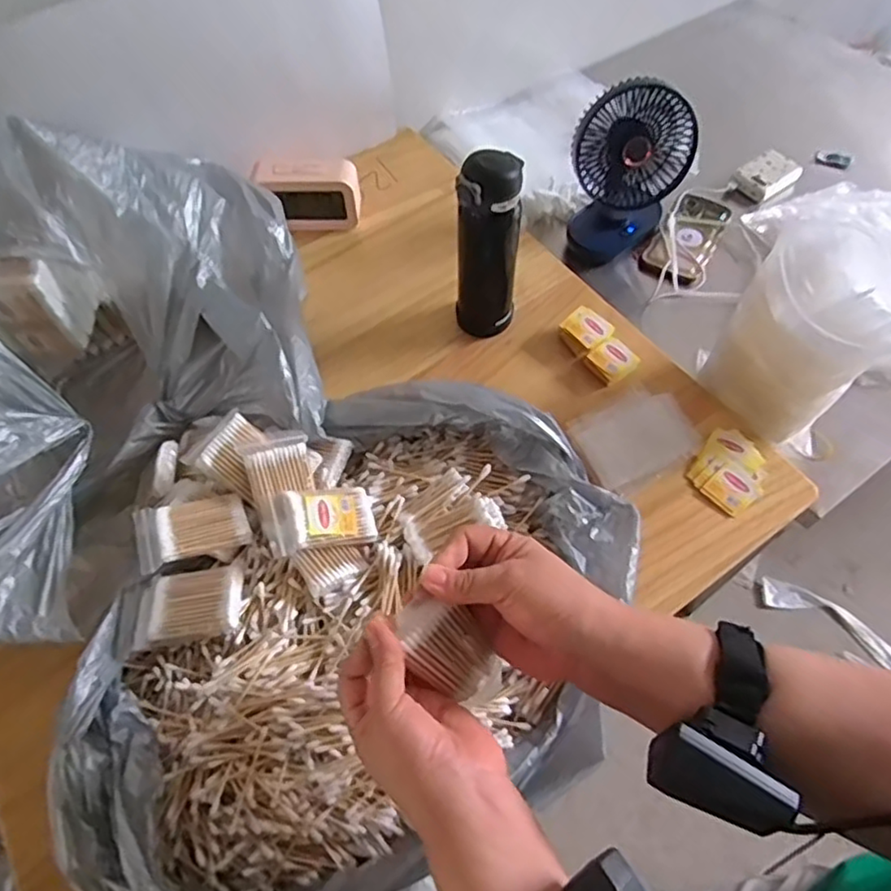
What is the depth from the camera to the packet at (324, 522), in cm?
56.3
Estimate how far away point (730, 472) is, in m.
0.666
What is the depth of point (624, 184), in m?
0.795
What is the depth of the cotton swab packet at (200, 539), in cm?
55.6
